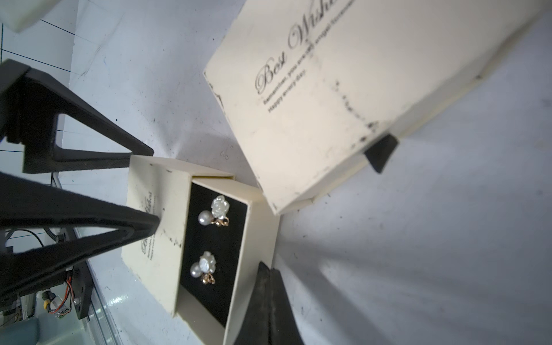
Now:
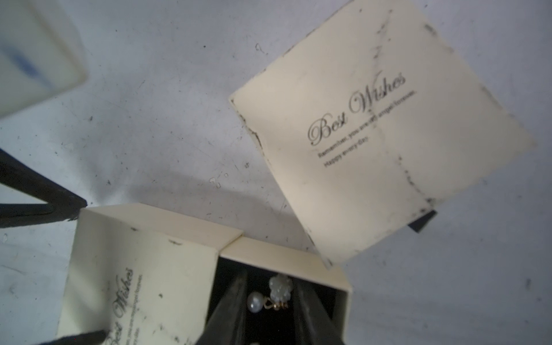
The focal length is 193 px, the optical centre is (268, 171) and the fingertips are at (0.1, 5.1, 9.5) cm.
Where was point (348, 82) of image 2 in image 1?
[287, 18]
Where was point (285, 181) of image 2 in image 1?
[240, 134]
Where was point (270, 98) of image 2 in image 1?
[228, 61]
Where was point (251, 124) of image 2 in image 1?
[216, 88]
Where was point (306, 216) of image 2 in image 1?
[256, 164]
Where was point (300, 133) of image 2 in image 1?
[249, 85]
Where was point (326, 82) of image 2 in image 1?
[269, 27]
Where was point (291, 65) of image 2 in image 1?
[243, 23]
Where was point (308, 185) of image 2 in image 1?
[257, 133]
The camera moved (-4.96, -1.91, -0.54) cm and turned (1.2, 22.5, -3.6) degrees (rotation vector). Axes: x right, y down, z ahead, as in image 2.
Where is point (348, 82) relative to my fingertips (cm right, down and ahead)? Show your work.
Match in image 1: (287, 18)
Lens distortion: small
With the camera's turn undone = (287, 18) rotated by (-1.2, -22.5, 3.6) degrees = (220, 19)
Parallax in x = 220 − 348 = -128 px
Pixels from centre = 220 − 268 = -48 px
Depth = (focal length × move right − pixels from centre × move ahead) / parallax = (193 × (-4.96) − (-48) × (-0.54)) / (-128) = (-957.28 − 25.92) / (-128) = -983.2 / (-128) = 7.7 cm
Right of the camera ≈ 3.2 cm
Down from the camera ≈ -3.3 cm
From the fingertips = (right, down, depth) − fingertips = (3.2, -3.3, 7.7) − (0.1, 5.1, 9.5) = (3.1, -8.4, -1.8) cm
Between the fingers? no
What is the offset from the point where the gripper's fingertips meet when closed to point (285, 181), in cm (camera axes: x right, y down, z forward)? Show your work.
Match in image 1: (240, 134)
Lens distortion: small
With the camera's turn undone = (240, 134) rotated by (-1.2, -22.5, 3.6) degrees = (156, 129)
Parallax in x = 156 − 285 = -129 px
Pixels from centre = 156 − 268 = -112 px
Depth = (focal length × move right − pixels from centre × move ahead) / parallax = (193 × (-4.96) − (-112) × (-0.54)) / (-129) = (-957.28 − 60.48) / (-129) = -1017.76 / (-129) = 7.9 cm
Right of the camera = (x − centre x) × depth / focal length = (285 − 268) × 7.9 / 193 = 0.7 cm
Down from the camera = (y − centre y) × depth / focal length = (181 − 171) × 7.9 / 193 = 0.4 cm
From the fingertips = (right, down, depth) − fingertips = (0.7, 0.4, 7.9) − (0.1, 5.1, 9.5) = (0.6, -4.7, -1.6) cm
Between the fingers? no
